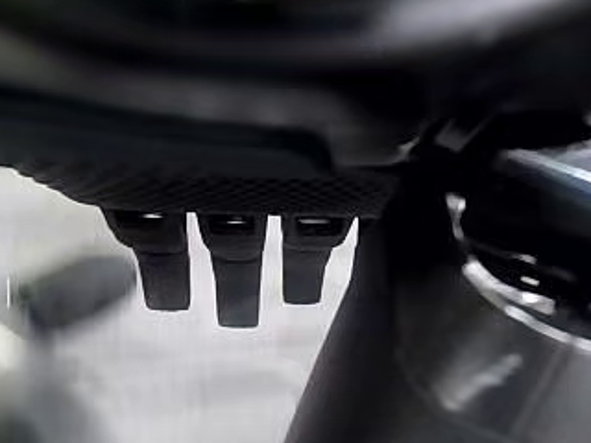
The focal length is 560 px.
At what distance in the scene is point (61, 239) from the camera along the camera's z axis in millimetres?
563

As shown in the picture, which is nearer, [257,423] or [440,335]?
[440,335]

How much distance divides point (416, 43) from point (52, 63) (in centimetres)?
3.2

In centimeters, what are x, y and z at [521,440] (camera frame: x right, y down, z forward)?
(2.5, 2.4, 5.8)

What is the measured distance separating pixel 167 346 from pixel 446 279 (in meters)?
0.560

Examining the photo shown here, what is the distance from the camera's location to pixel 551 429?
57 millimetres

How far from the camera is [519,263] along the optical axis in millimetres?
61

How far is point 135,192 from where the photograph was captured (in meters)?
0.084

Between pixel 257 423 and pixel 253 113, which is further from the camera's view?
pixel 257 423

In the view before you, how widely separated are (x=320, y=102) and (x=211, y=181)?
0.092 ft

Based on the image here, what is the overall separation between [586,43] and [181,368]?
58.2cm

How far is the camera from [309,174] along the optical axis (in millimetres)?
71

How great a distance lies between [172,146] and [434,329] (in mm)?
35

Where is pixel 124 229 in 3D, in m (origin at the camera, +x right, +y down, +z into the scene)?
(-0.037, 0.002, 0.125)

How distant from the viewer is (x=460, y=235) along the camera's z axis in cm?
6.1

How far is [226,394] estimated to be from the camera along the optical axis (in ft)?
1.964

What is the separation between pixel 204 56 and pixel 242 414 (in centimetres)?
59.8

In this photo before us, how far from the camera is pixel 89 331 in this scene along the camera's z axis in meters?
0.553

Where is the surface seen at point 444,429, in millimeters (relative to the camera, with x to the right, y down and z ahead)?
(17, 23, 60)

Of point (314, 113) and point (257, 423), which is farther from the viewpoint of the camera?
point (257, 423)

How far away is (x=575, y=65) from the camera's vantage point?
51 mm
